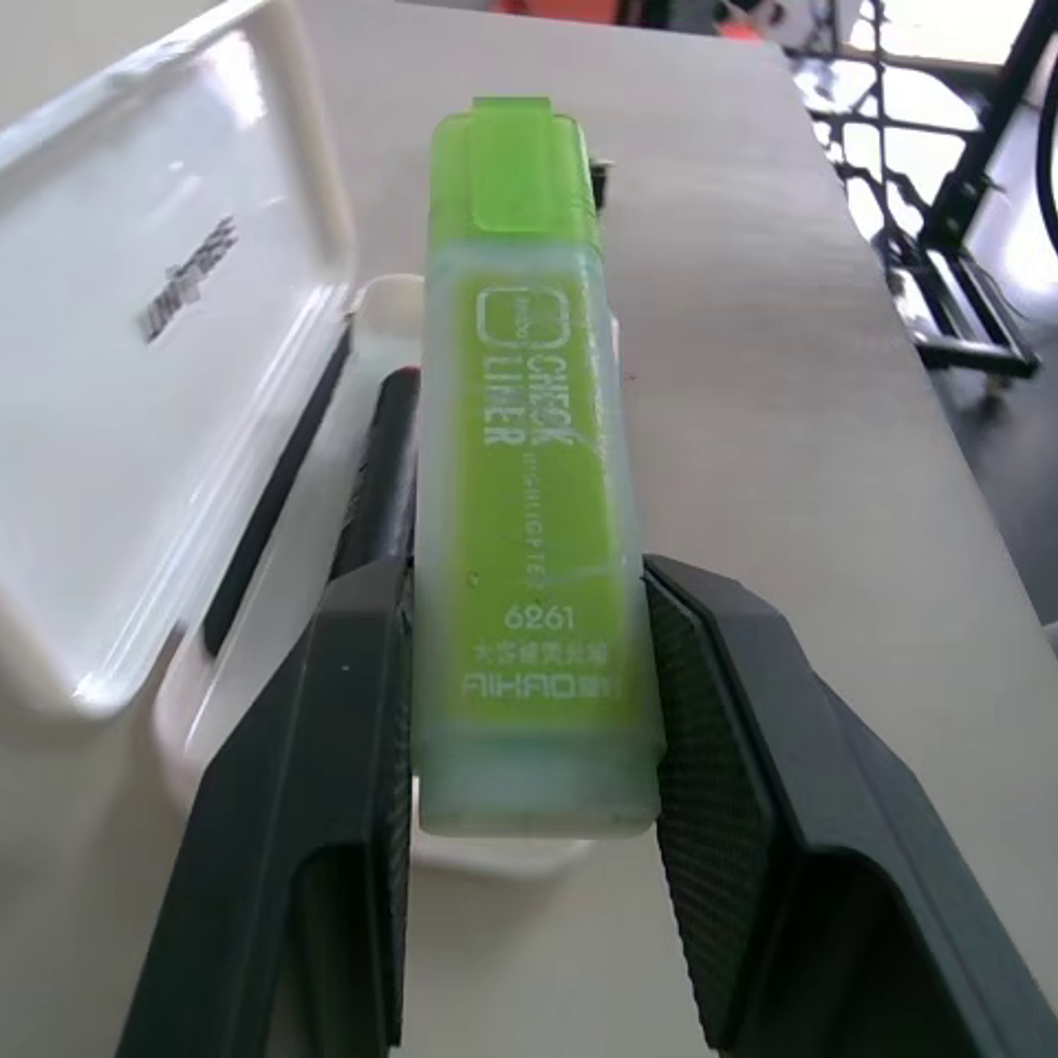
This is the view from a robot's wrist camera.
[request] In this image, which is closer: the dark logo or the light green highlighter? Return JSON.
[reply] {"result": "light green highlighter"}
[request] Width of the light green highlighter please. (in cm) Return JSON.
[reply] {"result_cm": 2.3}
